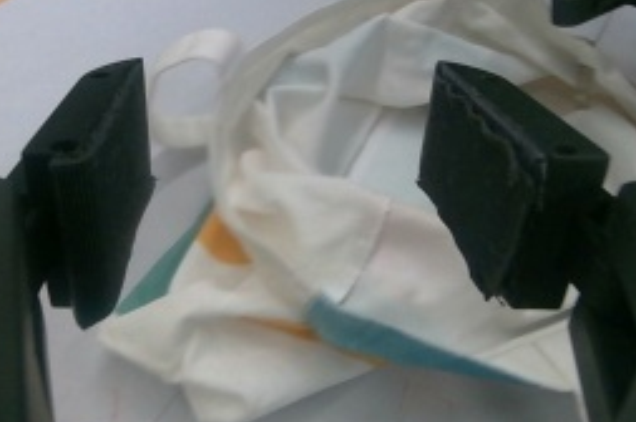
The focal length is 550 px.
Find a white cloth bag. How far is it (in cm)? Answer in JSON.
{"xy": [257, 322], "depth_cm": 23.9}
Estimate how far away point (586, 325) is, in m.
0.077
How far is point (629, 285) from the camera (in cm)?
6.7
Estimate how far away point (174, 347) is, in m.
0.229
